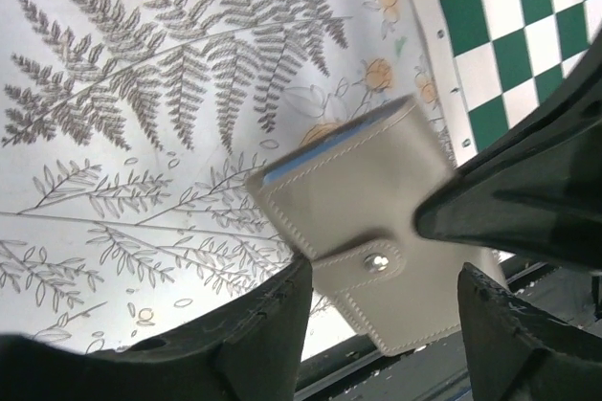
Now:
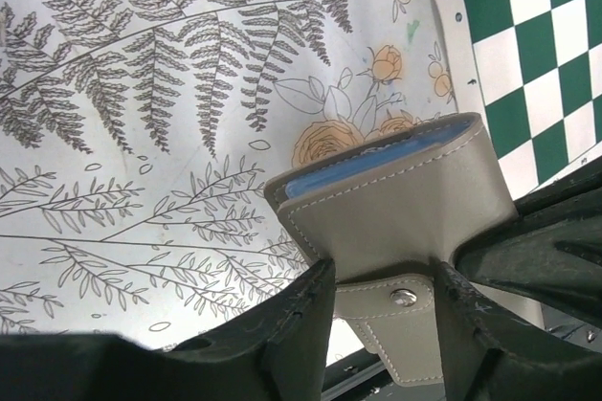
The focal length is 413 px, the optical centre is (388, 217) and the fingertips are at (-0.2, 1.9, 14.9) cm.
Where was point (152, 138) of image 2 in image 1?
[180, 137]
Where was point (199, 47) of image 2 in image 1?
[219, 60]
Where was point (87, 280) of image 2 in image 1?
[123, 259]
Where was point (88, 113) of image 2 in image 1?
[129, 115]
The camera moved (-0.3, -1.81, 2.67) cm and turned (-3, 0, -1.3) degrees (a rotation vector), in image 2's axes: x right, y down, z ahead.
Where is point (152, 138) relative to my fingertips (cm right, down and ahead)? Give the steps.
In image 1: (180, 137)
Lens distortion: small
Corrected for the turn = (180, 137) rotated by (3, 0, 1.3) degrees = (180, 110)
Shift in x = 180 - 152 = 28 px
Pixels from centre = 180 - 388 = -208 px
Depth = (focal length × move right - pixels from centre × move ahead) / shift = (413 × (-0.3) - (-208) × 2.67) / 28 = (-123.9 - (-555.36)) / 28 = 431.46 / 28 = 15.4 cm
Right of the camera = (x - centre x) × depth / focal length = (152 - 388) × 15.4 / 413 = -8.8 cm
Down from the camera = (y - centre y) × depth / focal length = (138 - 217) × 15.4 / 413 = -2.9 cm
From the fingertips = (right, down, depth) - fingertips = (-8.8, -2.9, 15.4) - (-0.2, 1.9, 14.9) = (-8.6, -4.8, 0.5) cm
Is that point where the fingertips would close? no
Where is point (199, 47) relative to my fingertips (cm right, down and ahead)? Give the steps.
In image 1: (219, 60)
Lens distortion: small
Corrected for the turn = (219, 60) rotated by (3, 0, 1.3) degrees = (219, 31)
Shift in x = 219 - 199 = 20 px
Pixels from centre = 219 - 388 = -169 px
Depth = (focal length × move right - pixels from centre × move ahead) / shift = (413 × (-0.3) - (-169) × 2.67) / 20 = (-123.9 - (-451.23)) / 20 = 327.33 / 20 = 16.4 cm
Right of the camera = (x - centre x) × depth / focal length = (199 - 388) × 16.4 / 413 = -7.5 cm
Down from the camera = (y - centre y) × depth / focal length = (47 - 217) × 16.4 / 413 = -6.8 cm
From the fingertips = (right, down, depth) - fingertips = (-7.5, -6.8, 16.4) - (-0.2, 1.9, 14.9) = (-7.3, -8.7, 1.5) cm
Is that point where the fingertips would close? no
